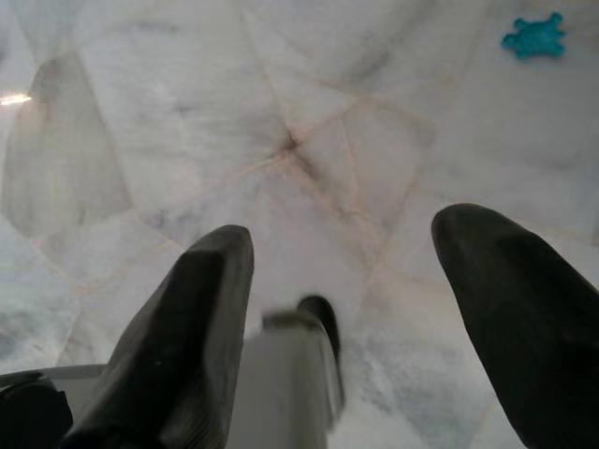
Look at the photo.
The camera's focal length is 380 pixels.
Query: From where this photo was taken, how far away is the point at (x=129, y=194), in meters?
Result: roughly 0.694m
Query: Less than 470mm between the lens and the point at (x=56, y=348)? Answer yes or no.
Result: no
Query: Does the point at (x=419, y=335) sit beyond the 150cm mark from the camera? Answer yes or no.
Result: no
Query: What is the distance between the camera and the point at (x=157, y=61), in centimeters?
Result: roughly 70.3cm
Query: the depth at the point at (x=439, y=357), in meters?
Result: roughly 0.619m
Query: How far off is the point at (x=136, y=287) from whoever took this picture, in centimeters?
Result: roughly 68.4cm
